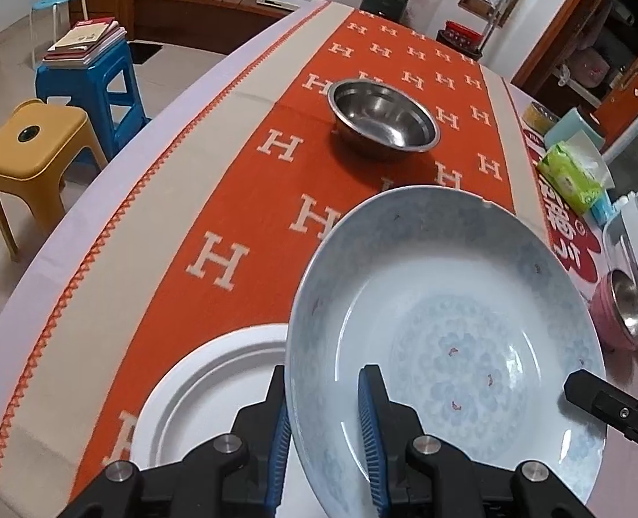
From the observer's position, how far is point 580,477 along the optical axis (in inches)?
4.47

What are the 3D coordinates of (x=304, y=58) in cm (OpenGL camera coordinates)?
(-2.5, 34.4, -54.4)

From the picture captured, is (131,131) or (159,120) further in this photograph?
(131,131)

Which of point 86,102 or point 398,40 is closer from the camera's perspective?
point 398,40

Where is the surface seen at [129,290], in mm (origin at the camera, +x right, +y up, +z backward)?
(-156, -24, -266)

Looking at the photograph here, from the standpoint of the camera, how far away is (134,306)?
260 mm

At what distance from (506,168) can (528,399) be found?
1.610 ft

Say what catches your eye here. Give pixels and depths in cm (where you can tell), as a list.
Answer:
- larger steel bowl (383, 120): 47.0 cm
- white plate (193, 411): 22.5 cm
- green tissue pack (572, 178): 51.8 cm
- pink-rimmed steel bowl (624, 308)
- pale blue patterned plate (447, 352): 14.6 cm

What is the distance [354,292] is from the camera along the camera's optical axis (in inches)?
5.58

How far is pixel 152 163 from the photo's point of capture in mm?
343

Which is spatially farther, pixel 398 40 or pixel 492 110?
pixel 398 40

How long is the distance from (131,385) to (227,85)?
1.322 feet

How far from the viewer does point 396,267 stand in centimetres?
15.4

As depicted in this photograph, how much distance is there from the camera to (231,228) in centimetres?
32.4

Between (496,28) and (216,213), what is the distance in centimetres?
205.4

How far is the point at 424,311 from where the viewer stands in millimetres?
151

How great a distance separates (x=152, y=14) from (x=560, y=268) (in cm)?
244.7

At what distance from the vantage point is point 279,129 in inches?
16.44
